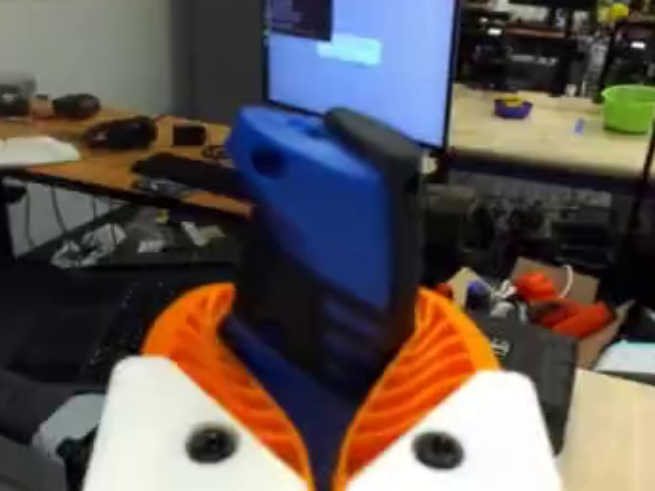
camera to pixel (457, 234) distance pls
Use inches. Around 103.7 in
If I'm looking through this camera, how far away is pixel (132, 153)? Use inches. Around 72.9 in
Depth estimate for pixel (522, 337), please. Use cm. Around 85.2 cm
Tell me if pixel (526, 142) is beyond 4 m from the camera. Nope
